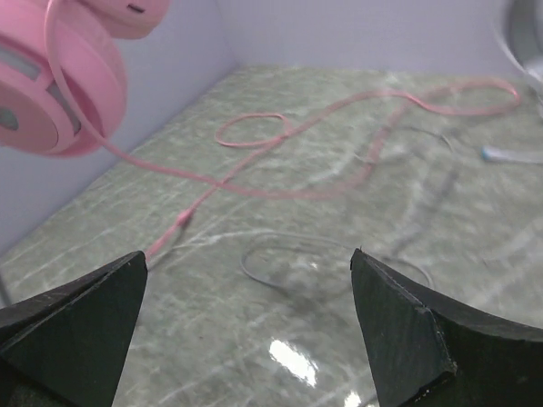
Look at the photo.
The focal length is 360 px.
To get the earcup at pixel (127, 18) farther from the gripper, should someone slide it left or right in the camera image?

Left.

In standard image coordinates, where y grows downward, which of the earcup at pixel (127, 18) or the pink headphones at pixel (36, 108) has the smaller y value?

The earcup.

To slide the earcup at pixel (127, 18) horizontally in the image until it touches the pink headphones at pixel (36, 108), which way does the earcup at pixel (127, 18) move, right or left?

Left.

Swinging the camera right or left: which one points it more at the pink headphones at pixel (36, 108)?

Left.

